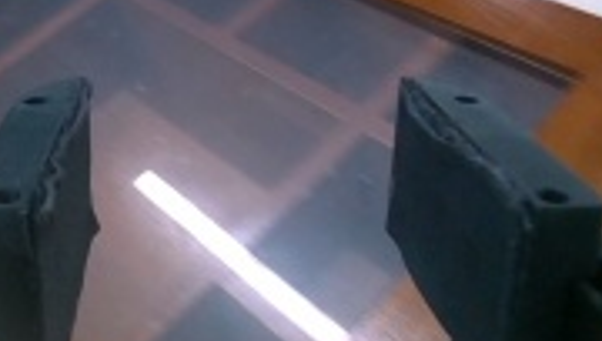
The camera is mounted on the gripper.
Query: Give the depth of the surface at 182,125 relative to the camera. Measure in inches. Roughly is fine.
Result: 9 inches
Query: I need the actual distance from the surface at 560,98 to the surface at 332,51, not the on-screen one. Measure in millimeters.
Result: 69 millimeters
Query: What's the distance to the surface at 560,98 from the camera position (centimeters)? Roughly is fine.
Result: 22 centimeters
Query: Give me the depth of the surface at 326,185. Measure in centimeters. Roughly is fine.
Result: 21 centimeters
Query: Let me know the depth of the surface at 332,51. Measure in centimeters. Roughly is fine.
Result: 24 centimeters
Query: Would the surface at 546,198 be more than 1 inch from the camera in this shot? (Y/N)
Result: Y
